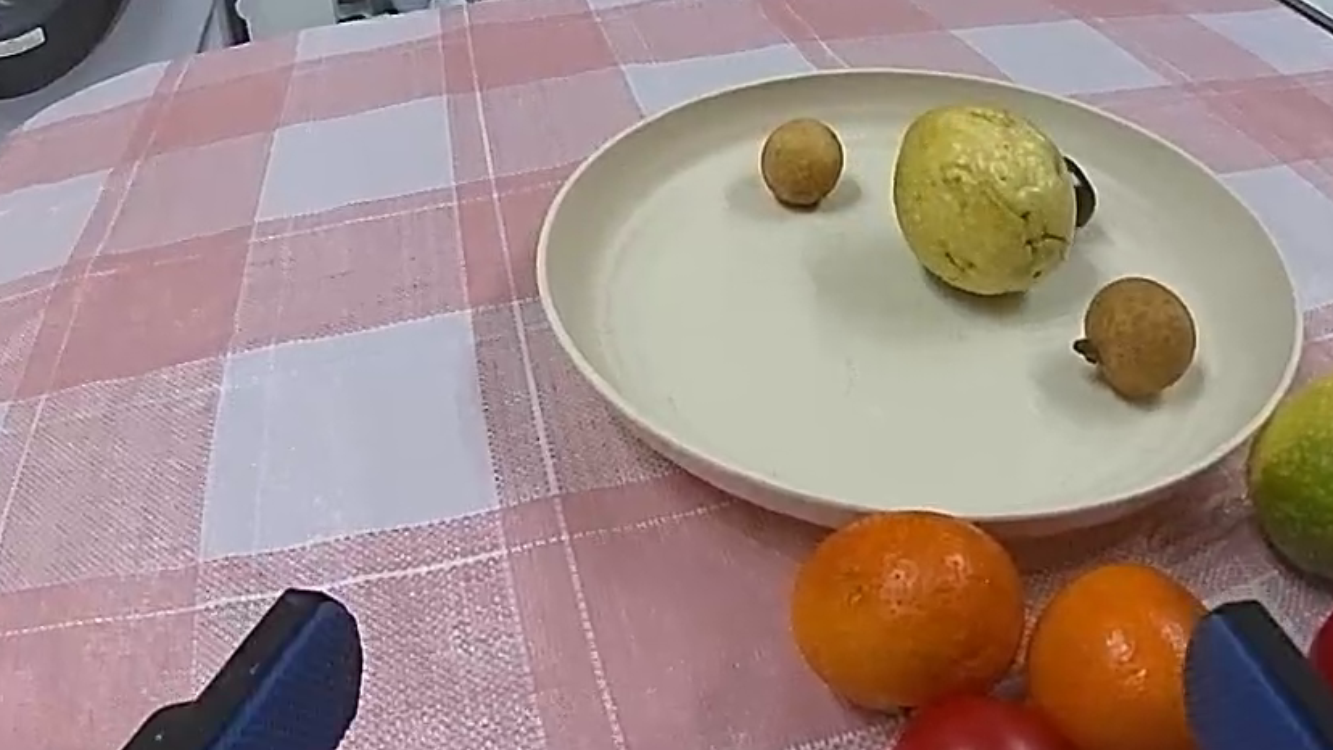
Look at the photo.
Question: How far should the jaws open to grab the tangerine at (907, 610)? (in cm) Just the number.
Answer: 4

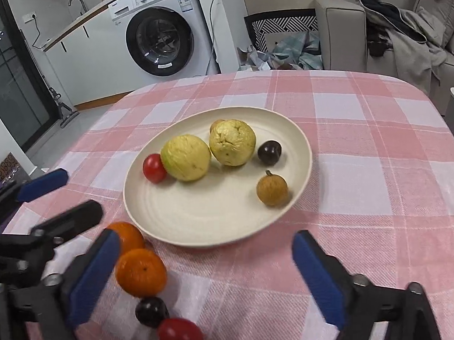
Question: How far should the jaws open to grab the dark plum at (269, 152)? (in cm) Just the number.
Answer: 3

